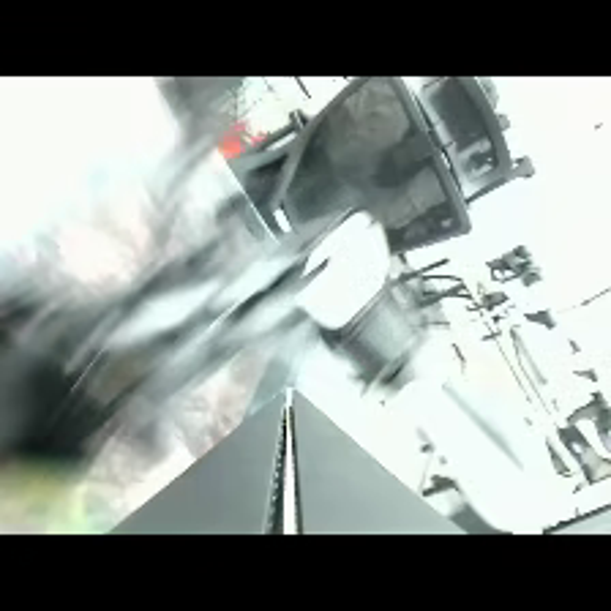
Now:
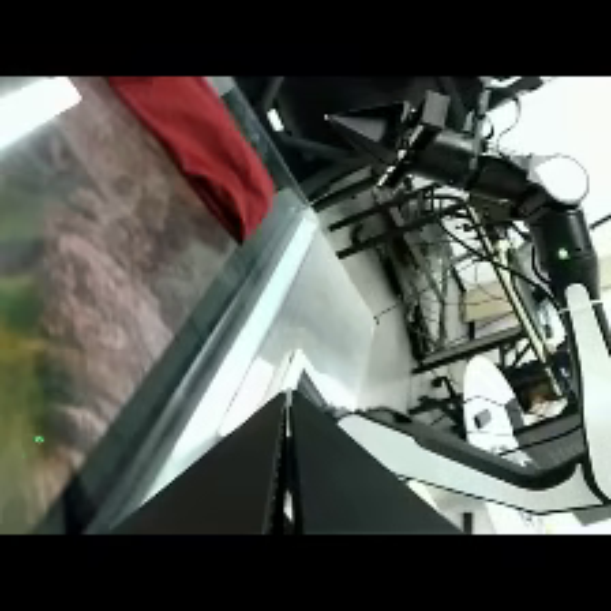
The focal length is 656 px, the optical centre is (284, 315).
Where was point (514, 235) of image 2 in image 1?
[514, 313]
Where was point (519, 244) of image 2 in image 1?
[520, 321]
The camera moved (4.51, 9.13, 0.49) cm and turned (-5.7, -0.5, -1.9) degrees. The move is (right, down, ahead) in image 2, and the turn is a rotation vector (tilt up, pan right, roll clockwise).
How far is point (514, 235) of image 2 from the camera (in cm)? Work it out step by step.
Match in image 1: (514, 313)
Lens distortion: small
Corrected for the turn = (514, 313) rotated by (5.7, 0.5, 1.9) degrees = (523, 255)
Shift in y = 255 - 235 = 20 px
Pixels from centre = 255 - 315 = -60 px
Depth = (focal length * move down - pixels from centre * move ahead) / shift = (656 * 9.13 - (-60) * 0.49) / 20 = (5989.28 - (-29.4)) / 20 = 6018.68 / 20 = 300.9 cm
